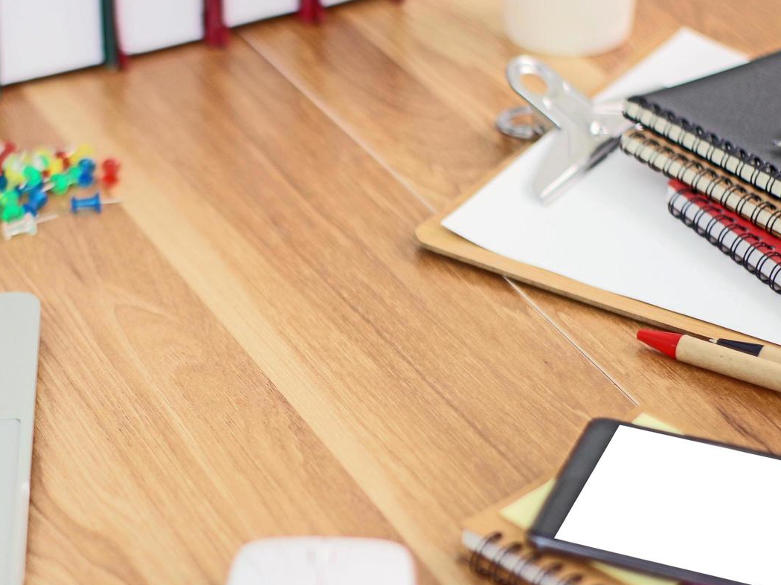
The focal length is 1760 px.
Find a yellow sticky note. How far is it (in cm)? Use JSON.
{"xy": [625, 576], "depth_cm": 58.4}
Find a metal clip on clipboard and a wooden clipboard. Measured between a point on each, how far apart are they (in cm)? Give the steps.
Metal clip on clipboard: at (566, 117), depth ≈ 78.2 cm
Wooden clipboard: at (557, 281), depth ≈ 71.3 cm
Gap in the image plane ≈ 7.7 cm
Depth gap = 78.2 − 71.3 = 6.9 cm
Total distance = √(gap in the image plane² + depth gap²) = √(7.7² + 6.9²) = 10.3 cm
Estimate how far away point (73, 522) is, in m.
0.636
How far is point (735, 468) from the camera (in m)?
0.609
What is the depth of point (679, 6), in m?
0.884
